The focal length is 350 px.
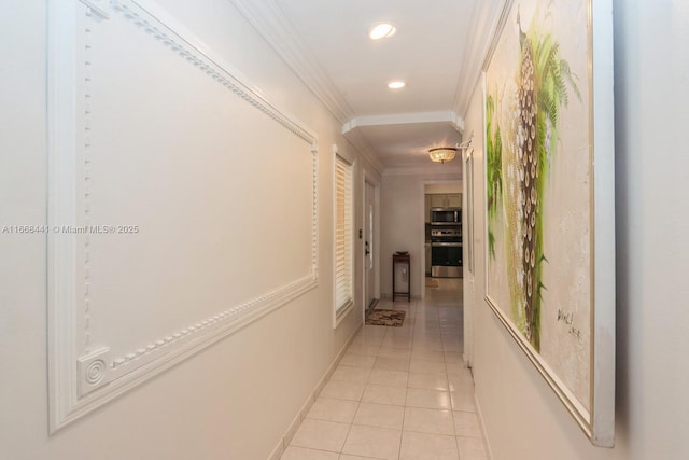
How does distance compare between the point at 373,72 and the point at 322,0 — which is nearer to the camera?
the point at 322,0

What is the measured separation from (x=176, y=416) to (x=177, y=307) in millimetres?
372

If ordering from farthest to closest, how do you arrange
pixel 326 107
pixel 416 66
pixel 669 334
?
pixel 326 107 > pixel 416 66 > pixel 669 334

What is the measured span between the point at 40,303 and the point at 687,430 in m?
1.21

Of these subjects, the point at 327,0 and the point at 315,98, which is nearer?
the point at 327,0

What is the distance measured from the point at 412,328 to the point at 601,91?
4365 millimetres

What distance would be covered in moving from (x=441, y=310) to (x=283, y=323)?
13.6 ft

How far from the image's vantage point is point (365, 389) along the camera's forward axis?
2.93 meters

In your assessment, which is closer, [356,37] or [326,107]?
[356,37]

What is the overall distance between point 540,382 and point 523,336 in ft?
0.49

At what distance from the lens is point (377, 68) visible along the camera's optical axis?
2.50 metres

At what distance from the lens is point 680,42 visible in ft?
1.70

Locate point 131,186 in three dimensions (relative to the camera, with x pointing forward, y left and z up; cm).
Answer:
(101, 62, 13)

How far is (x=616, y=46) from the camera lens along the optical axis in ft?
2.26

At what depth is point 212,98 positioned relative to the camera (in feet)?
4.54

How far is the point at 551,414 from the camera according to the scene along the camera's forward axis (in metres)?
1.02

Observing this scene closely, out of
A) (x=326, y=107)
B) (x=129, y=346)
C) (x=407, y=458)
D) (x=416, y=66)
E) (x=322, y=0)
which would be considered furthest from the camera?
(x=326, y=107)

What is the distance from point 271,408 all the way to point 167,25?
186 cm

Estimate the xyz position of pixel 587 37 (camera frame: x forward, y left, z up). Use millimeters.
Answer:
(691, -482, 382)

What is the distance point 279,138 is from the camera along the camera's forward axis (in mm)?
2027

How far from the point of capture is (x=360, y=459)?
2.04 metres

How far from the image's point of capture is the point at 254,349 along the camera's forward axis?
5.74 ft

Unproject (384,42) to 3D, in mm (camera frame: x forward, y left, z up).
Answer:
(2137, -248, 1150)
